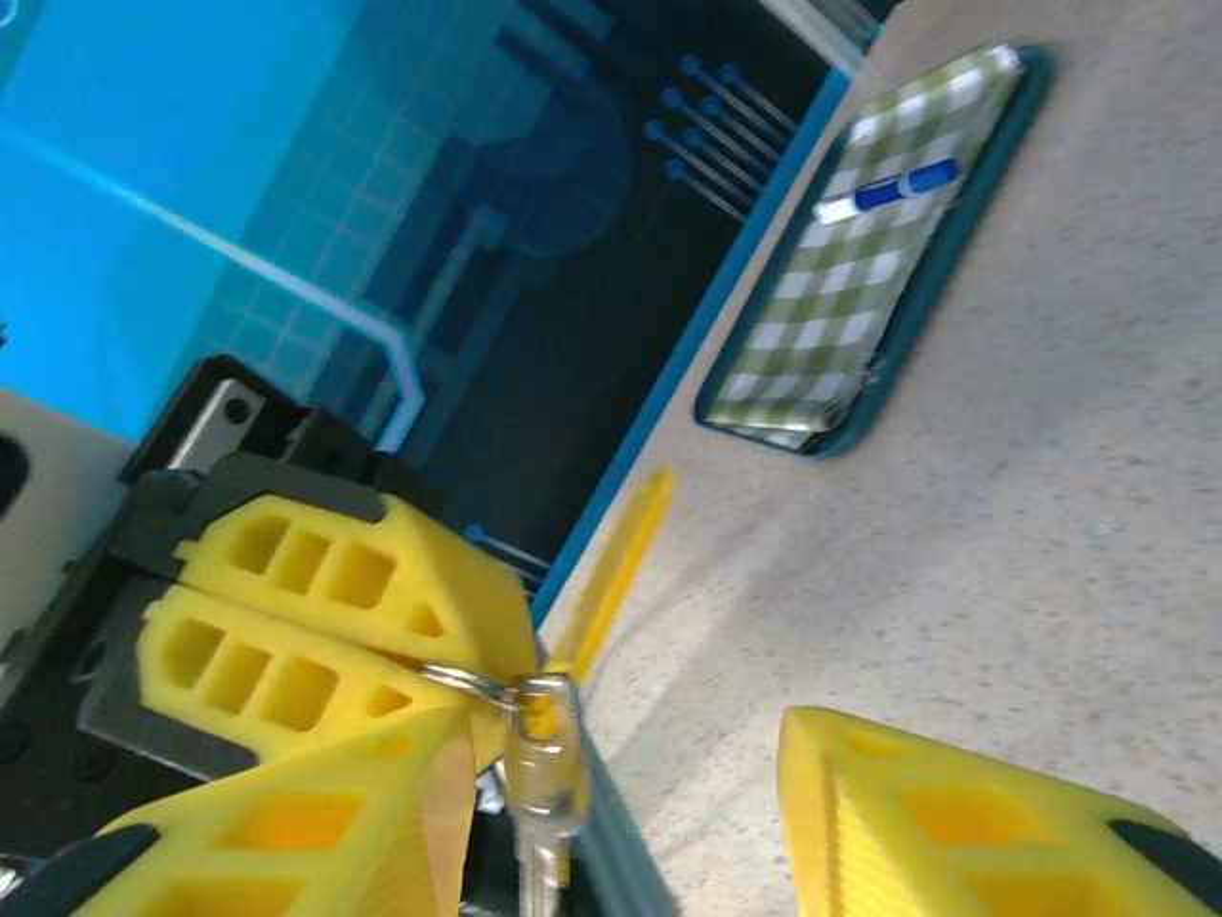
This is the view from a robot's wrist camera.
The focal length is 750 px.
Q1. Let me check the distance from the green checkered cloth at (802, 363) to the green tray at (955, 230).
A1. approx 13.3 centimeters

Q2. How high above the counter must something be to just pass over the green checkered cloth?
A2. Its top is 2.1 centimeters up.

